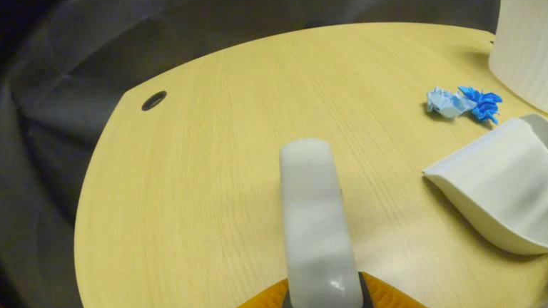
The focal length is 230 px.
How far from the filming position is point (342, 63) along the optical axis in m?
0.313

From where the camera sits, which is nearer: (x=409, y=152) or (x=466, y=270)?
(x=466, y=270)

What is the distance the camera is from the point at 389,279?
0.123 metres

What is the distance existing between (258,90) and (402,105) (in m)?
0.187

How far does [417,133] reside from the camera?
19.9 cm

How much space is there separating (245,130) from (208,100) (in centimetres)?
10.9

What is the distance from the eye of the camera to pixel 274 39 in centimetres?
43.0

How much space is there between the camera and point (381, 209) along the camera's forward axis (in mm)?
160

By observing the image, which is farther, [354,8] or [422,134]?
[354,8]

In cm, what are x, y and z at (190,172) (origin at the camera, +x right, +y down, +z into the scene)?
(-9.2, 2.0, 23.8)

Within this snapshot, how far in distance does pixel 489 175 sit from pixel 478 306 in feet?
0.471

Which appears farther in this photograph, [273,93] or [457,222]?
[273,93]

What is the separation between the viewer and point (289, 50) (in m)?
0.374

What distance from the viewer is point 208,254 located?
172 millimetres

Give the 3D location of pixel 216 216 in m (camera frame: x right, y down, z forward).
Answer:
(-0.053, 0.061, 0.194)

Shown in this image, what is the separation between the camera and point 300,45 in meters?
0.383

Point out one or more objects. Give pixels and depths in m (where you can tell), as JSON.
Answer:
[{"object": "broom", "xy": [317, 236], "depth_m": 0.108}, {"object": "blue crumpled trash", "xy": [464, 103], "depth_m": 0.185}, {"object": "white ribbed garbage bin", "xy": [542, 50]}, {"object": "dustpan", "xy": [510, 190], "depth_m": 0.127}]

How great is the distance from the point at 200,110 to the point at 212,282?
24.7cm
